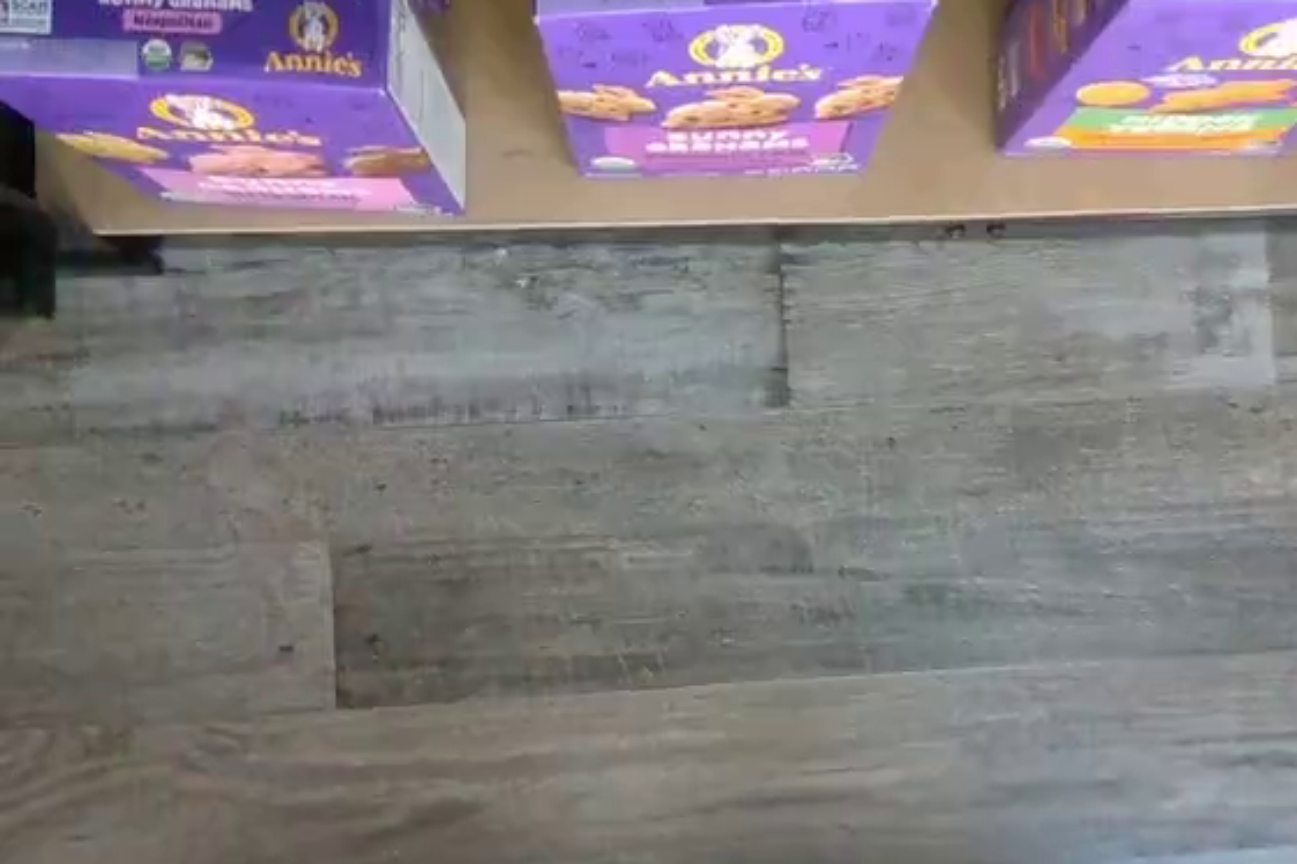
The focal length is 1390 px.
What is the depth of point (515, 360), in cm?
73.3
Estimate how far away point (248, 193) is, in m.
0.611
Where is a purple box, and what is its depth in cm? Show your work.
Position in the image: (733, 28)
Edges: (543, 33), (925, 26)
Apparent size = √((925 - 543)² + (33 - 26)²) = 382 px
True size ≈ 13.6 cm
Depth = focal length · true size / apparent size = 1390 · 13.6 / 382 = 49.5 cm
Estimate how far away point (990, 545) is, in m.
0.737
